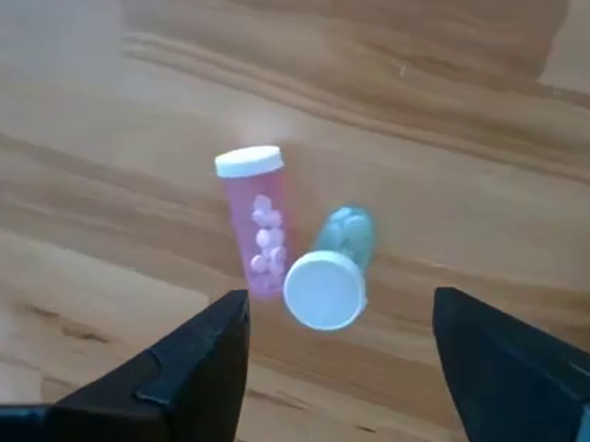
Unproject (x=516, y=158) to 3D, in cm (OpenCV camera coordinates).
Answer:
(8.7, -2.4, 18.1)

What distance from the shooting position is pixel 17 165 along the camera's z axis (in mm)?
242

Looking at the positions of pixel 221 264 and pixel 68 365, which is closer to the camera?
pixel 221 264

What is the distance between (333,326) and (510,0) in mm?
130

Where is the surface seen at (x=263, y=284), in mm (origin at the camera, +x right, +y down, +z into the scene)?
(-15, 31, 226)

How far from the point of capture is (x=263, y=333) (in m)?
0.24

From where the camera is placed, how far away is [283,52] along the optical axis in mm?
190

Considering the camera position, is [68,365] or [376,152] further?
[68,365]

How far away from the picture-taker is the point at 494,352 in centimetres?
7.9

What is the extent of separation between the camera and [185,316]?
24.7 cm

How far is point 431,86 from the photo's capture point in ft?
0.59

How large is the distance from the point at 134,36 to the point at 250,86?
5.6 centimetres

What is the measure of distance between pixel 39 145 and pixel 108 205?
0.147 feet

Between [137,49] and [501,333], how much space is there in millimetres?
188

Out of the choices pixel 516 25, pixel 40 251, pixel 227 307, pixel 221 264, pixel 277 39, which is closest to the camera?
pixel 227 307

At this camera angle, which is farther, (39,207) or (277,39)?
(39,207)

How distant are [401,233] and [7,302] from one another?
23.2 centimetres

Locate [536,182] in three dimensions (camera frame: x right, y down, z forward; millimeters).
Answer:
(96, -15, 182)

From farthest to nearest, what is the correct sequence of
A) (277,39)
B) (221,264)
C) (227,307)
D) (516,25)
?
1. (221,264)
2. (277,39)
3. (516,25)
4. (227,307)

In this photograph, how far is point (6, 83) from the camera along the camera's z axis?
0.745 ft

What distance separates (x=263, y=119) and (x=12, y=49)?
12.5 centimetres

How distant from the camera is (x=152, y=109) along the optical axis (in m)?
0.21

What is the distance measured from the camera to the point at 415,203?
19.7cm
